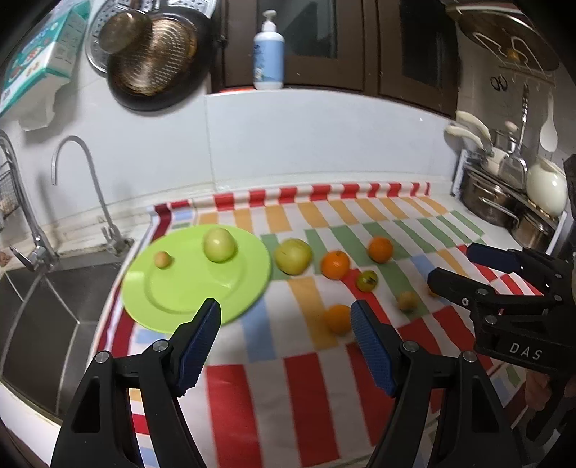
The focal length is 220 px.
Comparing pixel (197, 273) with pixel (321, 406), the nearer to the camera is pixel (321, 406).
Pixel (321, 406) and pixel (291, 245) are 193 millimeters apart.
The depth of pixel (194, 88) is 309 millimeters.
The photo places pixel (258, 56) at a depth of 313 millimeters.
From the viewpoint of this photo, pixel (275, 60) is 321 millimeters away.
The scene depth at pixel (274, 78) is 345 millimeters.
